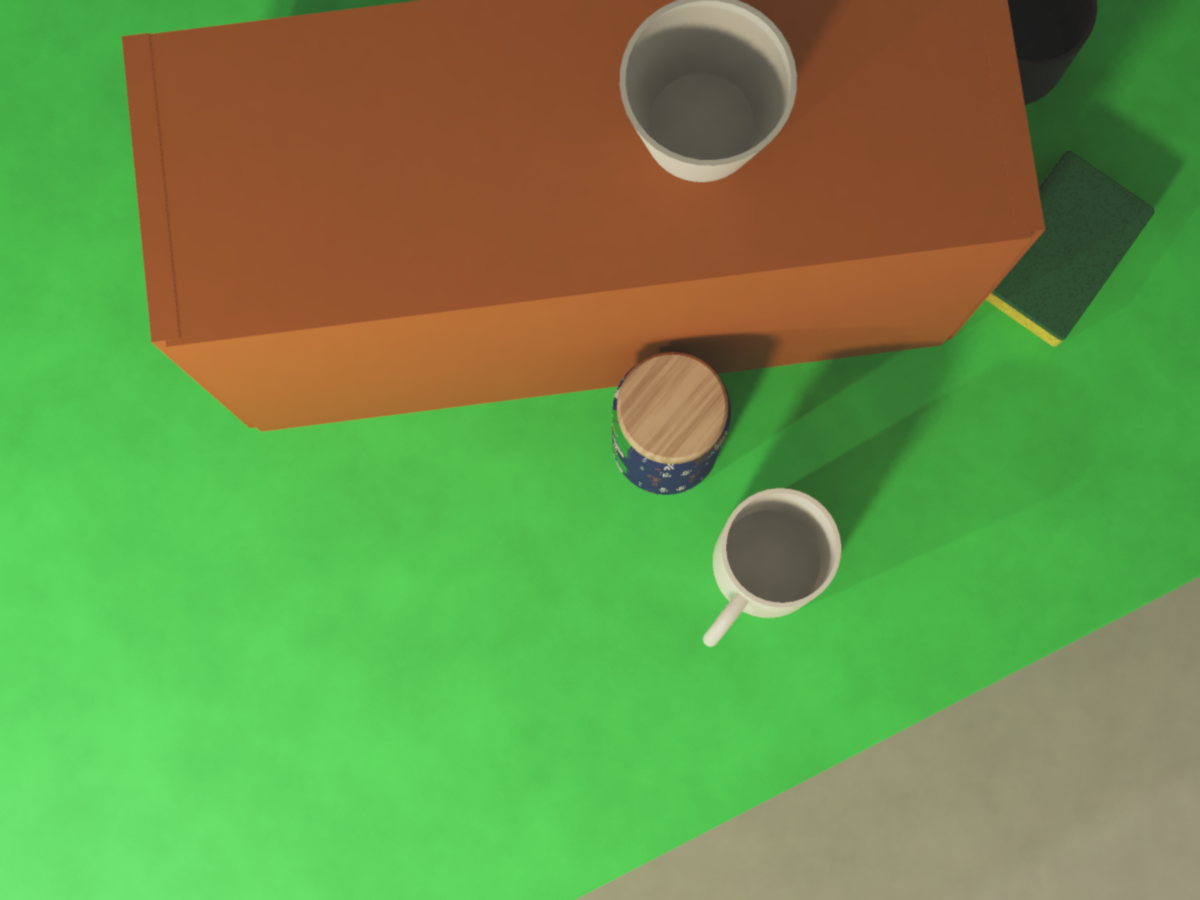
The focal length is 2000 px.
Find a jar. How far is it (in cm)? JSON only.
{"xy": [669, 422], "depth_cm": 122.8}
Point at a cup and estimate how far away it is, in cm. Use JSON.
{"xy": [707, 86], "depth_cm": 110.1}
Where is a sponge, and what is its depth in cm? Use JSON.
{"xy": [1071, 249], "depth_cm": 137.1}
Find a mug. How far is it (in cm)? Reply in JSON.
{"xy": [773, 557], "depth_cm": 136.5}
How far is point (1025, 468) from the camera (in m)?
1.377
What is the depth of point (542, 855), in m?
1.340
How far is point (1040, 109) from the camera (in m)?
1.414
